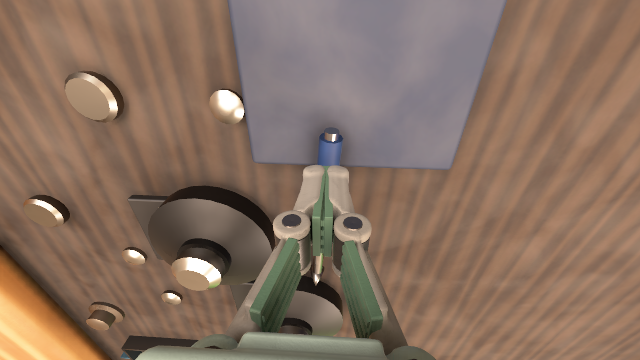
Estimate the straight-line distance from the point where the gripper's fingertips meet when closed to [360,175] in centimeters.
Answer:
7.4

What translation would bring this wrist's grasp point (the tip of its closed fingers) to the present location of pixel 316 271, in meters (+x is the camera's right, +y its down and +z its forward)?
(-0.006, 0.082, 0.118)

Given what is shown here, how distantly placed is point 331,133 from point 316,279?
16.0cm

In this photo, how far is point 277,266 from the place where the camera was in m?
0.084

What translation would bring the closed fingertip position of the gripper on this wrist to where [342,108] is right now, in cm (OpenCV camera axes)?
(1.2, -5.6, 3.0)

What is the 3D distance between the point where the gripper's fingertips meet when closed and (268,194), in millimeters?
95

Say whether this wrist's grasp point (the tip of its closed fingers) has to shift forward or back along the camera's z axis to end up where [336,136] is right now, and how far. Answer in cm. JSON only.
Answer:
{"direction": "forward", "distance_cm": 2.6}

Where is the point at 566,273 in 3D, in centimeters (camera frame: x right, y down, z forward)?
(24.3, 9.2, 25.0)

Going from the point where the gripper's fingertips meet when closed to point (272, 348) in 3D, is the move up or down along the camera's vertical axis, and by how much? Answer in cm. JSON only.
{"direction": "down", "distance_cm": 2.7}

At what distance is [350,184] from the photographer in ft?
0.682

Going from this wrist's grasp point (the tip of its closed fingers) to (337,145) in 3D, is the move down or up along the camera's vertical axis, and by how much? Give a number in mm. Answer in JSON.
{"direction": "up", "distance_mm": 32}

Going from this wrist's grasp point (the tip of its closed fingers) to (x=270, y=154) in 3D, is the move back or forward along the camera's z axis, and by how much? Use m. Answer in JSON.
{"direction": "forward", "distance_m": 0.052}

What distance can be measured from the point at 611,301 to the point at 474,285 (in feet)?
0.482

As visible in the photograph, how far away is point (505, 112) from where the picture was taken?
169mm

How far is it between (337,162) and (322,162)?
10mm

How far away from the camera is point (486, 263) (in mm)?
249

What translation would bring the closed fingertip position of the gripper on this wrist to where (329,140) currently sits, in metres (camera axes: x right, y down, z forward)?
(0.003, -0.035, 0.027)

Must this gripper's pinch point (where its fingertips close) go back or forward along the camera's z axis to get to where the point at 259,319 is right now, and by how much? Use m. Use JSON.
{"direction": "back", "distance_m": 0.064}

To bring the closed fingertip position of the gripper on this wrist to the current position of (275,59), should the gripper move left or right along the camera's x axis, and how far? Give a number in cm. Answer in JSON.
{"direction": "left", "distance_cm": 2.9}

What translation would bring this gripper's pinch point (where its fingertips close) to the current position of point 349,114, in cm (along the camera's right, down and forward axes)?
(1.7, -5.3, 3.2)
